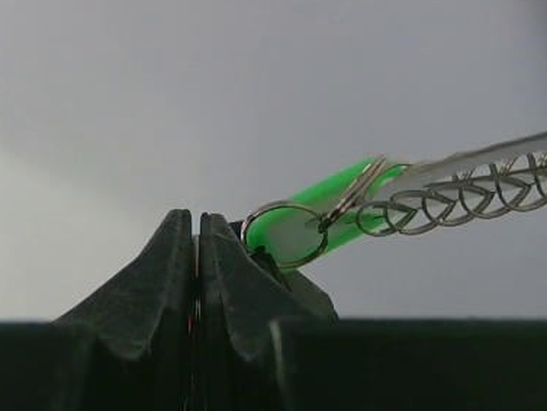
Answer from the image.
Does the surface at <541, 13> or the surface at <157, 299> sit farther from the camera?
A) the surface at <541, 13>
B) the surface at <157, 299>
A
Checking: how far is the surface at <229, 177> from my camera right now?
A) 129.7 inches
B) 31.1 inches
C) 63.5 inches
B
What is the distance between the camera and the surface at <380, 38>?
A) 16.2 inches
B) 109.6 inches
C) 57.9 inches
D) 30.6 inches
D
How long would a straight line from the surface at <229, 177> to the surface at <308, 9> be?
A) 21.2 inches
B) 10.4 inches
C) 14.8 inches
B
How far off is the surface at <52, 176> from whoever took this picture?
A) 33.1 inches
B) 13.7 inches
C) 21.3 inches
A
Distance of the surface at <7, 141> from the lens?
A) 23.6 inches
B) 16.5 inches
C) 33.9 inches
C
